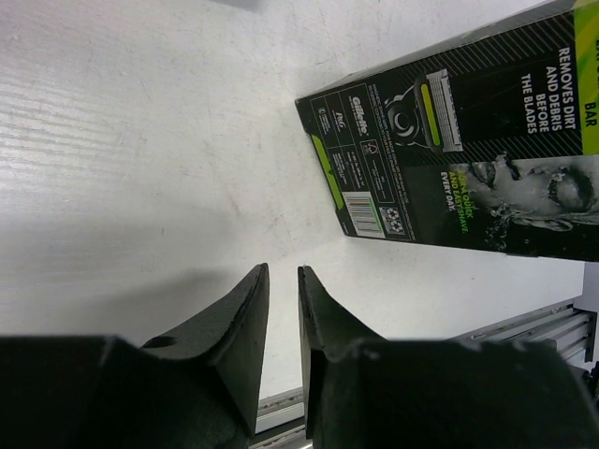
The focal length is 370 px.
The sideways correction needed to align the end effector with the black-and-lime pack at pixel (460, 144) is 7.5 centimeters to the right.
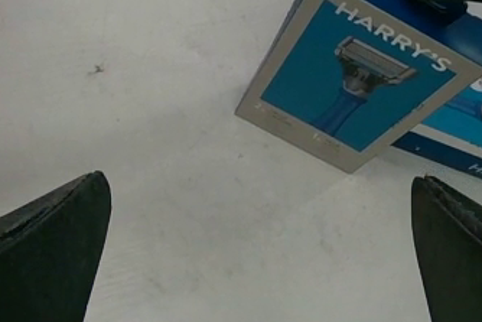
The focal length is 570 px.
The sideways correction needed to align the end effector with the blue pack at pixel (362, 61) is 5.3 centimeters to the right.
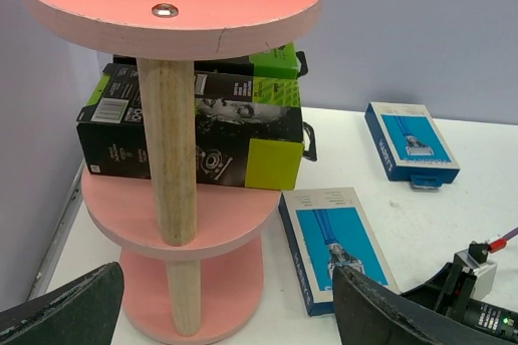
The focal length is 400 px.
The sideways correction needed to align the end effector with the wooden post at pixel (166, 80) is 3.5 centimeters to the left.
